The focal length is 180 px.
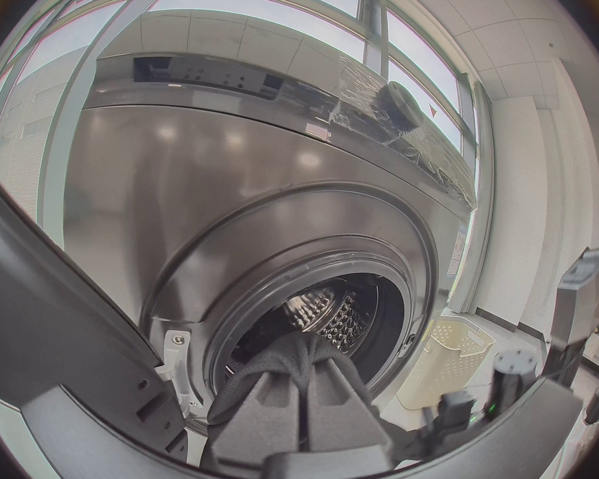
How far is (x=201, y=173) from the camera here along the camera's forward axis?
10.9cm

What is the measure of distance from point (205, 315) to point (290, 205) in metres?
0.121

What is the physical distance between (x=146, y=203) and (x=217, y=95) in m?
0.093

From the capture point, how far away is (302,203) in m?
0.145

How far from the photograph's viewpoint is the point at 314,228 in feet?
0.516

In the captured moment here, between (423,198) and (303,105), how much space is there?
0.183m

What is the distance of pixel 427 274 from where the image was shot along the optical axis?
0.249 m

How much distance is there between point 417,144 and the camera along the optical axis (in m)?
0.168

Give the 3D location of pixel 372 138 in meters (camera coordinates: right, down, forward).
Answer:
(0.069, -0.097, 0.148)

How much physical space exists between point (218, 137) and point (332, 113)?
0.093 meters

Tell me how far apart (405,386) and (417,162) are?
0.825 m

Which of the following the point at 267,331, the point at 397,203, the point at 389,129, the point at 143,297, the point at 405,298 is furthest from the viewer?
the point at 267,331

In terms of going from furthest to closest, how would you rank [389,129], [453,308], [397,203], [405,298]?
[453,308], [405,298], [397,203], [389,129]

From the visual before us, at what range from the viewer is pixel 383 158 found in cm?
15.9

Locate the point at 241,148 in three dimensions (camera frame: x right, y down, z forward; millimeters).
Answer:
(-42, -66, 115)

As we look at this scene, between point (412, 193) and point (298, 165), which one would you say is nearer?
point (298, 165)

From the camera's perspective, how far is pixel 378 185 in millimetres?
167

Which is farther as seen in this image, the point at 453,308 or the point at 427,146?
the point at 453,308

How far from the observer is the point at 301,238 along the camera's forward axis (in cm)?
15.5

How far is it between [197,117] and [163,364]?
203mm

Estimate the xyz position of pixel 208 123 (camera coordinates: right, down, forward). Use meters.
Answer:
(-0.064, -0.082, 0.102)

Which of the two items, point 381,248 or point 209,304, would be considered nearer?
point 209,304

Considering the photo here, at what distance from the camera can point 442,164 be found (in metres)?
0.196
